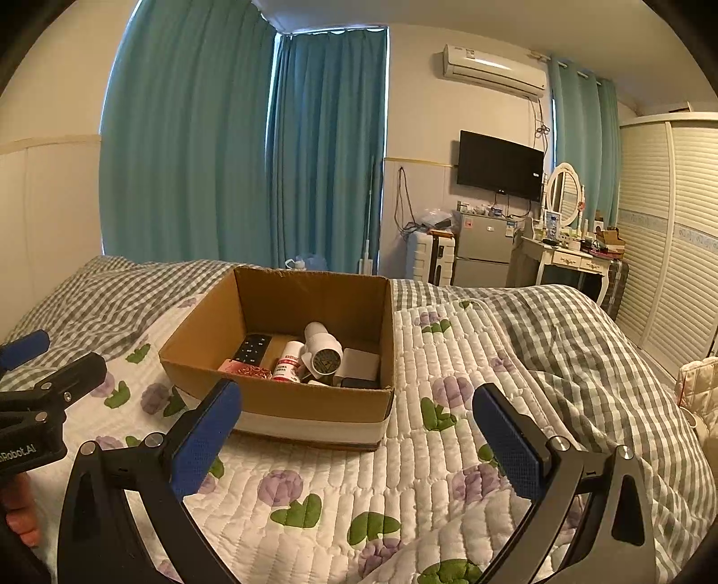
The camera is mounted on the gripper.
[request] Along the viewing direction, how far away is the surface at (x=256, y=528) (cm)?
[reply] About 15.9 cm.
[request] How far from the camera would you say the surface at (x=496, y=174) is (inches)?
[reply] It's 69.6 in away.
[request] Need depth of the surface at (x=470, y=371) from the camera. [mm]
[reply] Somewhere near 294 mm.
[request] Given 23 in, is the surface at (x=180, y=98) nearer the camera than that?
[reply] no
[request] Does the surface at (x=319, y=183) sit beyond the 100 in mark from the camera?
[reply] no
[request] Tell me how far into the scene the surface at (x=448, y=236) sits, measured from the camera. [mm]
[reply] About 1678 mm from the camera.
